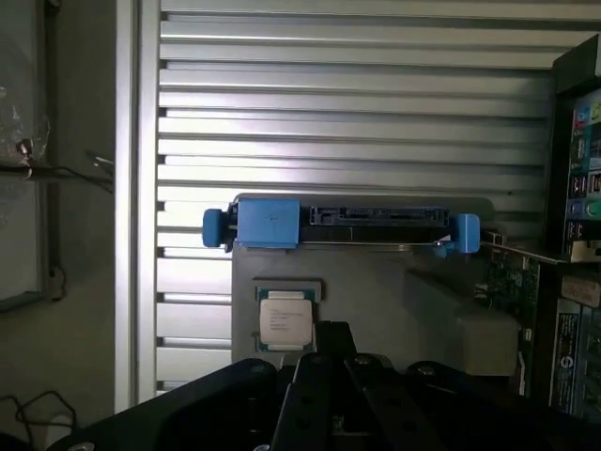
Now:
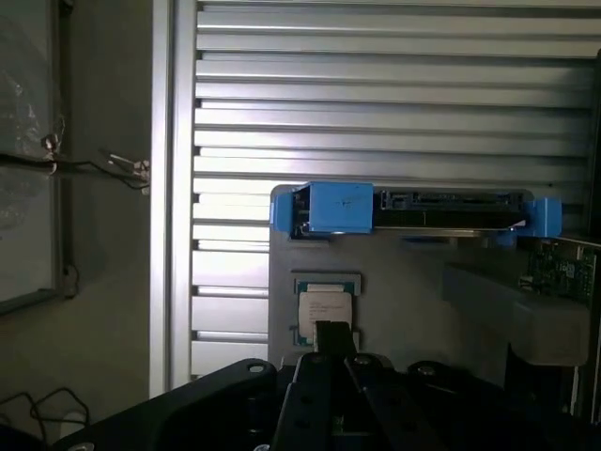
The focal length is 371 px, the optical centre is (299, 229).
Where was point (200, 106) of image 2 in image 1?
[165, 115]
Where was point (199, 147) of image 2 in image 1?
[164, 156]
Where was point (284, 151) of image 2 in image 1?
[246, 160]
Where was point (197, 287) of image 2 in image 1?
[163, 293]
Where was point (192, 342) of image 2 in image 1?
[157, 348]
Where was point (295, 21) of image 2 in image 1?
[257, 30]
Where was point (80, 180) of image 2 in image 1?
[66, 182]
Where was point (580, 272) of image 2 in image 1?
[527, 280]
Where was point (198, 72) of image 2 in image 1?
[162, 82]
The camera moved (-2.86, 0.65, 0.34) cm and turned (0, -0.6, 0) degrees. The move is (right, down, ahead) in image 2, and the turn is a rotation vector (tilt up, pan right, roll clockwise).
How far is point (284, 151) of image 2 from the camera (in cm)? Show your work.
Same point in image 1: (246, 160)
Lens distortion: small
Without the rotation = (246, 160) rotated by (0, 0.6, 0) degrees = (250, 160)
Parallax in x = 250 - 284 = -34 px
Pixels from centre = 250 - 299 = -49 px
Depth = (focal length * move right - pixels from centre * move ahead) / parallax = (371 * (-2.86) - (-49) * 0.34) / (-34) = (-1061.06 - (-16.66)) / (-34) = -1044.4 / (-34) = 30.7 cm
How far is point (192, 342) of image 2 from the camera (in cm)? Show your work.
Same point in image 1: (157, 348)
Lens distortion: small
Without the rotation = (157, 348) rotated by (0, 0.6, 0) degrees = (161, 348)
Parallax in x = 161 - 192 = -31 px
Pixels from centre = 161 - 299 = -138 px
Depth = (focal length * move right - pixels from centre * move ahead) / parallax = (371 * (-2.86) - (-138) * 0.34) / (-31) = (-1061.06 - (-46.92)) / (-31) = -1014.14 / (-31) = 32.7 cm
